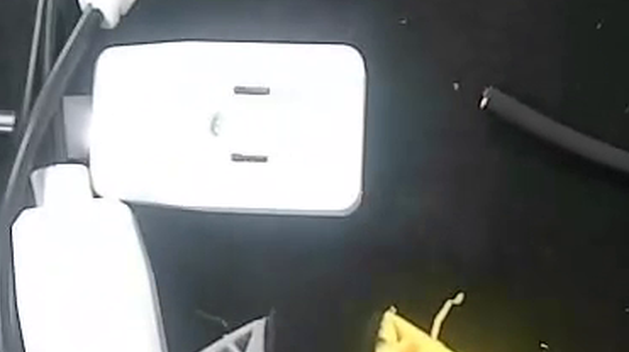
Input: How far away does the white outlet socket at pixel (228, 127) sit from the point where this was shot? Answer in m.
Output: 0.139 m
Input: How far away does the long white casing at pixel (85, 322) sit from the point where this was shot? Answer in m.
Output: 0.128 m
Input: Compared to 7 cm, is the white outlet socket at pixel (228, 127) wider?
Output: Nope
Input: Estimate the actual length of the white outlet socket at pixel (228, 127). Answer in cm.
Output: 4.9 cm
